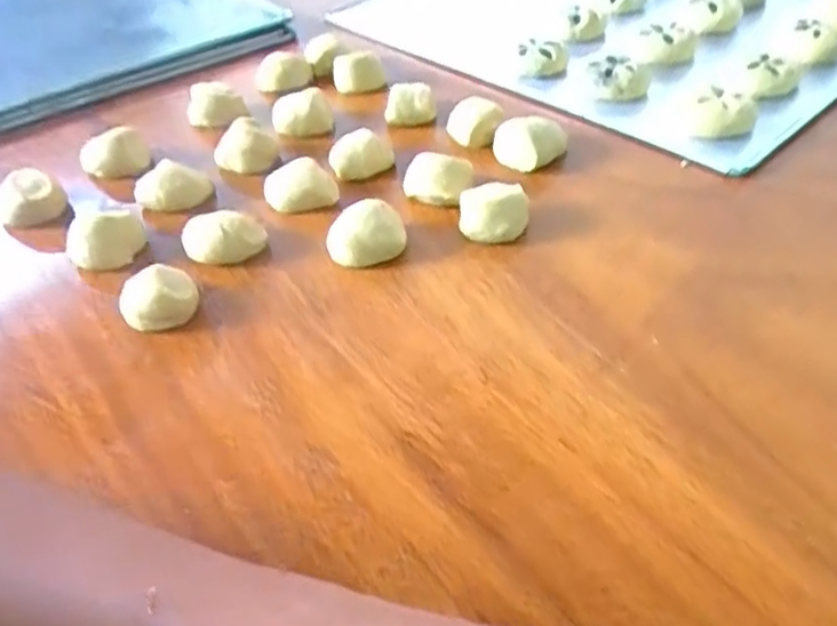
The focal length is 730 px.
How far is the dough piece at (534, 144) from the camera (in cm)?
49.8
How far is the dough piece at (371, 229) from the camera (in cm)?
43.6
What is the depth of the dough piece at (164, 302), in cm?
40.2
